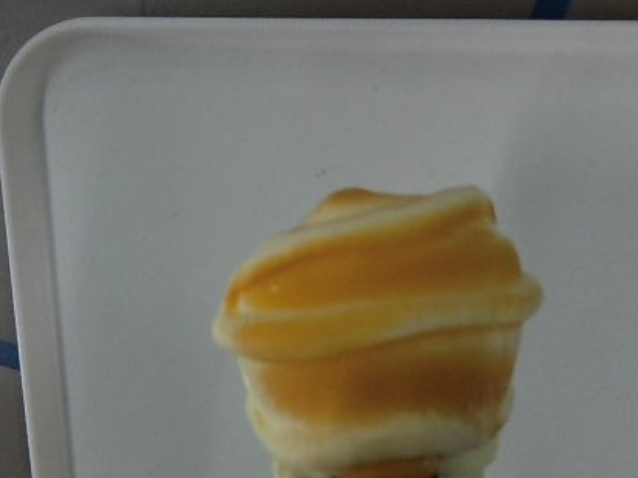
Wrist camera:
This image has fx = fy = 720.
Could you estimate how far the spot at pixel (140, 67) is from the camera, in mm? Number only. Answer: 235
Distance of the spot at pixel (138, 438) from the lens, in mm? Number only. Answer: 268
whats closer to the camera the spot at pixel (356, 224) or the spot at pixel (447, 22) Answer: spot at pixel (356, 224)
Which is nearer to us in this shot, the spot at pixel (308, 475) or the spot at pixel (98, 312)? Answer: spot at pixel (308, 475)
